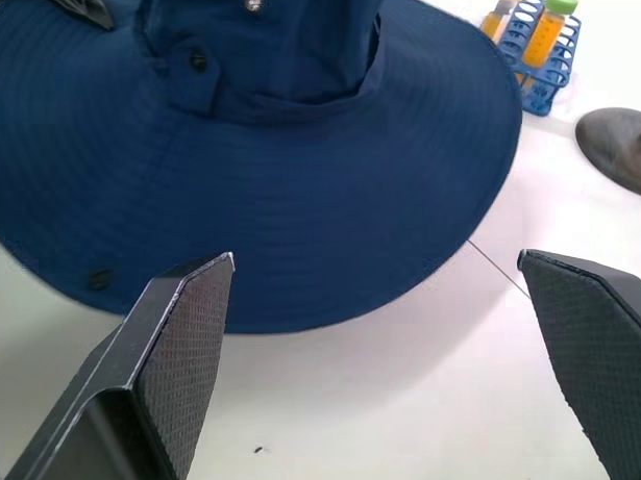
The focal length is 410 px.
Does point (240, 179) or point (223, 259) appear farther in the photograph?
point (240, 179)

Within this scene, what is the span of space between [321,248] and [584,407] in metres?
0.102

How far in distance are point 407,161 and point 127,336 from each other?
149 mm

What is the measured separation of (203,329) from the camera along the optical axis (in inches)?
3.20

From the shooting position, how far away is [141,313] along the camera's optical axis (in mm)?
68

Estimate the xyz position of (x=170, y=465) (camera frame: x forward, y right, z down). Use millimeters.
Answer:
(64, -24, 36)

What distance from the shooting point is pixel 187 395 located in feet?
0.234

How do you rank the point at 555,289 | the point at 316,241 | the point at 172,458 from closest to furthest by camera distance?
the point at 172,458 → the point at 555,289 → the point at 316,241

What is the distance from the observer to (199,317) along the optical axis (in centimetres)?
7.9

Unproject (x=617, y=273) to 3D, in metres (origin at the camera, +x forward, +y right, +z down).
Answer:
(0.076, 0.055, 0.006)

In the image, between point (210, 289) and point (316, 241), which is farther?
point (316, 241)

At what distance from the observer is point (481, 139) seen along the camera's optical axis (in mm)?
198

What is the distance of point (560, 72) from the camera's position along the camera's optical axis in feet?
1.528

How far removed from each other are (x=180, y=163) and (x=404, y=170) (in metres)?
0.095

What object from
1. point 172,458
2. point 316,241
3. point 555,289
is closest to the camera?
point 172,458

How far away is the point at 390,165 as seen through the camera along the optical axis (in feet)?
0.600

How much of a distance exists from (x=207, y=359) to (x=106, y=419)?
0.093 ft

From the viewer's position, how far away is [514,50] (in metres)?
0.480

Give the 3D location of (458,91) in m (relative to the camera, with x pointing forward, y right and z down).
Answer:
(0.210, 0.070, -0.076)

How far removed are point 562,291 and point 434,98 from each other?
5.70 inches

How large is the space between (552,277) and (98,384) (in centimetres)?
8.8

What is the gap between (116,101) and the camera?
0.553 ft

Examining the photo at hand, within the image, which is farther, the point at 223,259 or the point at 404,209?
the point at 404,209
